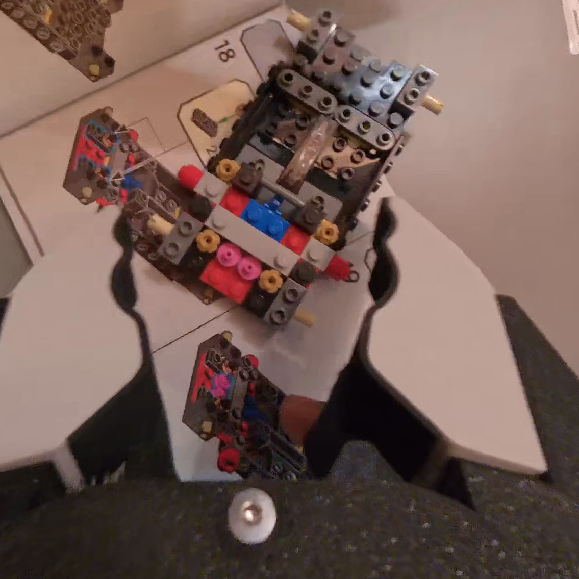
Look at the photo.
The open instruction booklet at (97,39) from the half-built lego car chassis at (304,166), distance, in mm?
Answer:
84 mm
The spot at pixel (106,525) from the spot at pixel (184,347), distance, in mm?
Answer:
96 mm
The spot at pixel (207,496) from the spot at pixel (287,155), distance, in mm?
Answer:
117 mm
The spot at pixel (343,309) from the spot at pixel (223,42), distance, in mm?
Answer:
111 mm
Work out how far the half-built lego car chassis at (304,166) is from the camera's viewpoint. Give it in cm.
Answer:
14.1 cm
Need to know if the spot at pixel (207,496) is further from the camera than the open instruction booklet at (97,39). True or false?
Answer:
false
